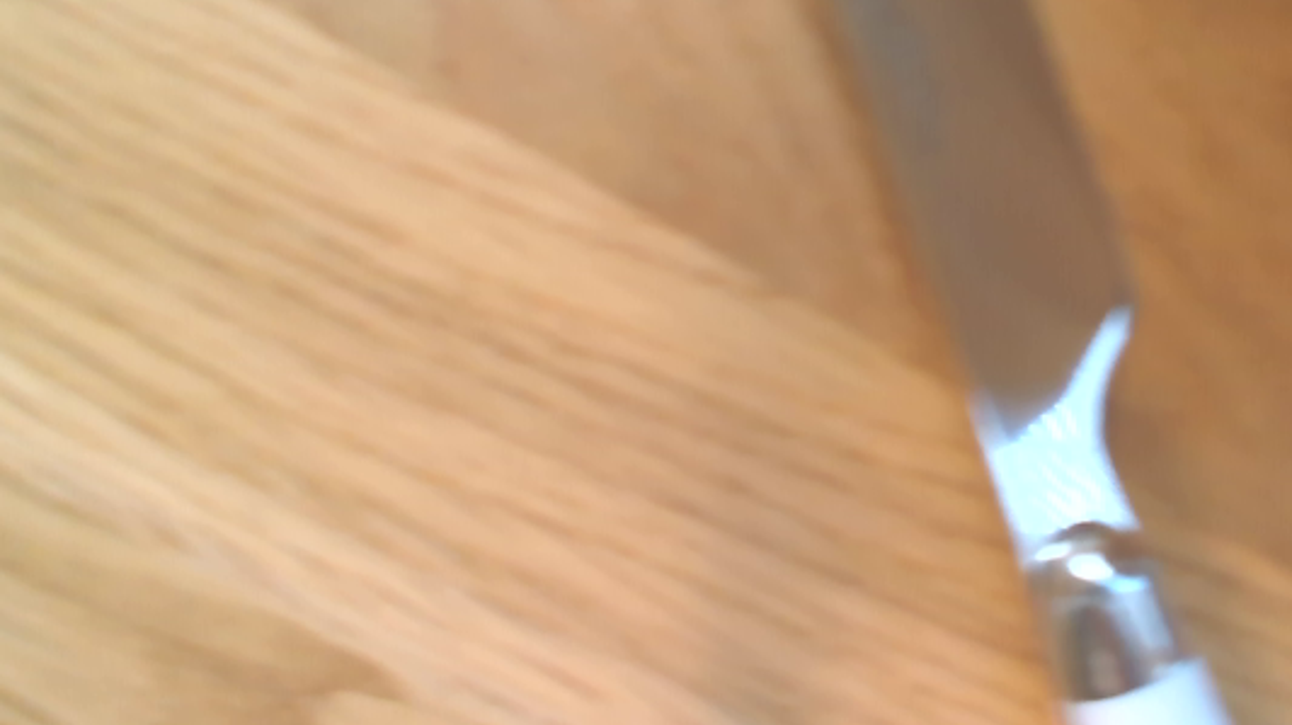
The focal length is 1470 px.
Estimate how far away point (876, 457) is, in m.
0.14
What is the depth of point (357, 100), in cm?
13.9
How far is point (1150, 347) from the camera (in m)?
0.14
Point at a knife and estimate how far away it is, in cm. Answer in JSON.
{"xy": [1004, 204], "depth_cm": 14.0}
